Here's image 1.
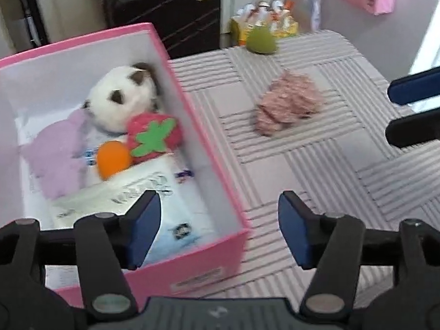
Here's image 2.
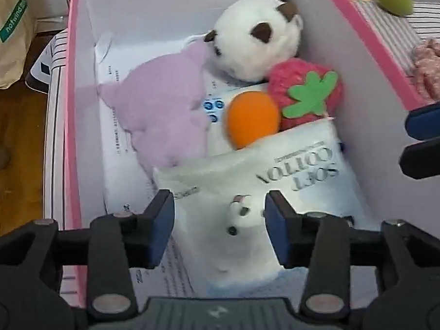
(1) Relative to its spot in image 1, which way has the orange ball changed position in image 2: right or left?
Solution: Right.
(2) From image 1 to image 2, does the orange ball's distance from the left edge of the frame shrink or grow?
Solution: Grow.
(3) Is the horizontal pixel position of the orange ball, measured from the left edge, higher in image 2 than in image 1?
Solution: Yes.
